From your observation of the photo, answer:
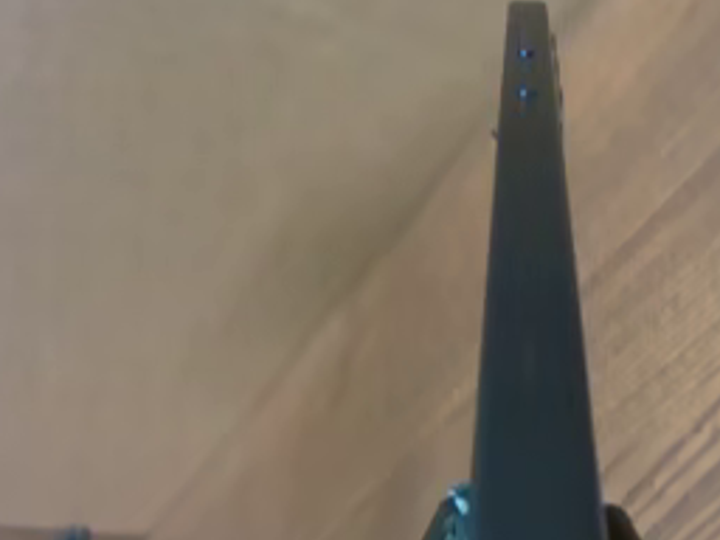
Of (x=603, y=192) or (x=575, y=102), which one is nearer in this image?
(x=603, y=192)

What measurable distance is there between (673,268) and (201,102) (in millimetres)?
307

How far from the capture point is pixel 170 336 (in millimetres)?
755

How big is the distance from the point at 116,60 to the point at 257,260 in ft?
0.63

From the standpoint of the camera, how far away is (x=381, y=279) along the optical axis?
673 millimetres

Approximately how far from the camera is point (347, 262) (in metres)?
0.70

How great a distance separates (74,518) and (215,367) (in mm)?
299

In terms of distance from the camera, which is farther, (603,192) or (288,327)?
(288,327)

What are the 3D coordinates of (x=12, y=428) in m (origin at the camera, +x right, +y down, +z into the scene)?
(-0.279, 0.130, 0.846)

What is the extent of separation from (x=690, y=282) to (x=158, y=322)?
0.46 m

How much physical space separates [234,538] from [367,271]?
10.56 inches

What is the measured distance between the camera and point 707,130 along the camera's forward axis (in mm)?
401

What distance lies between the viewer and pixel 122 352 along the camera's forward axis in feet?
2.53

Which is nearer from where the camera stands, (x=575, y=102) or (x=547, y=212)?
(x=547, y=212)

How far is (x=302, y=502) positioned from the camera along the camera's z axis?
0.71 meters

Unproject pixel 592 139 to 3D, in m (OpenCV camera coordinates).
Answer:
(0.126, -0.071, 0.482)

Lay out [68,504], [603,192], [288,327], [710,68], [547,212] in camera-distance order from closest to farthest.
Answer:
[547,212]
[710,68]
[603,192]
[288,327]
[68,504]

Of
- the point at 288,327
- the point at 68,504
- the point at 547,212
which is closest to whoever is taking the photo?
the point at 547,212

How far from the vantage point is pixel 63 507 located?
3.181 ft

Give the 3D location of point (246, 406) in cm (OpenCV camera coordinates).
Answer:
(-9.3, 11.8, 84.4)

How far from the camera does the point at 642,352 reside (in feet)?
1.35

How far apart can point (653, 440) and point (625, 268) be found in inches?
3.41

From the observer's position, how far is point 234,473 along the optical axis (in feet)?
2.76
